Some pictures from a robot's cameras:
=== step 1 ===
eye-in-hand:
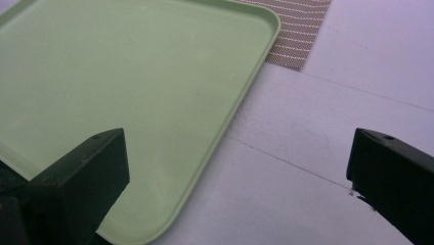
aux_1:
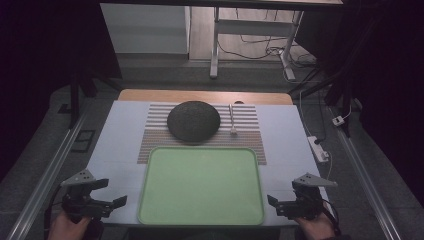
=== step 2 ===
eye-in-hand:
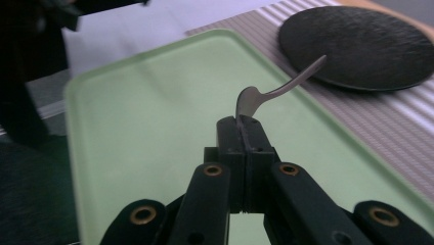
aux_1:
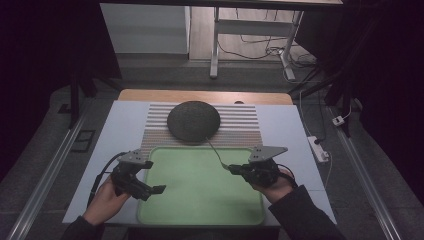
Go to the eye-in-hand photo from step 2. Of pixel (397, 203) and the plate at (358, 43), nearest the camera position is pixel (397, 203).
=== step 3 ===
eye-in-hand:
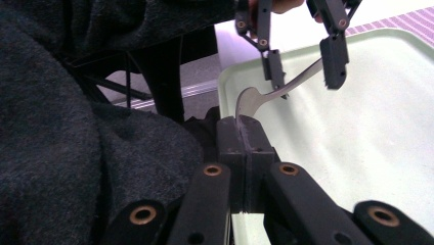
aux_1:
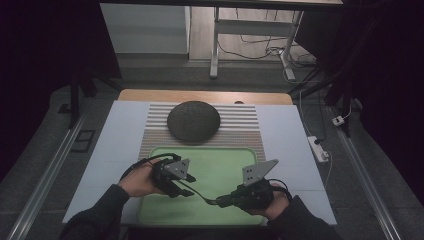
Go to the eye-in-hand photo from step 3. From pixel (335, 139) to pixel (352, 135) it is 1.7 centimetres.
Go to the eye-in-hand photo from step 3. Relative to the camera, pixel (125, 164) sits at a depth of 23.0 centimetres.
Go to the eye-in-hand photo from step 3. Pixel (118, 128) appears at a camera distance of 31.8 centimetres.
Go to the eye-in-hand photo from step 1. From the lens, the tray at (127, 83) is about 23.7 centimetres away.
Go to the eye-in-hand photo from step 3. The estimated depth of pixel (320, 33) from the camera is 36.4 centimetres.
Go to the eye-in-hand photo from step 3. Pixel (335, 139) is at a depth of 23.1 centimetres.
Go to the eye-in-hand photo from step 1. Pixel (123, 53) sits 26.0 centimetres from the camera.
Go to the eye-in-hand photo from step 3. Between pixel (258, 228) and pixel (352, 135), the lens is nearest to pixel (258, 228).
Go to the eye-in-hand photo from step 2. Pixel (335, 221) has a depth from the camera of 5.1 centimetres.
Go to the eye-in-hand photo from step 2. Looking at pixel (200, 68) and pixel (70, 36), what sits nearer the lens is pixel (200, 68).
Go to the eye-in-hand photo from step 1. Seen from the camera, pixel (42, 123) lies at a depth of 22.5 centimetres.
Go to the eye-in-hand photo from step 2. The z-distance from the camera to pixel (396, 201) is 19.4 centimetres.
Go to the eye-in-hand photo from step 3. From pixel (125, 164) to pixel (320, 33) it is 35.3 centimetres.
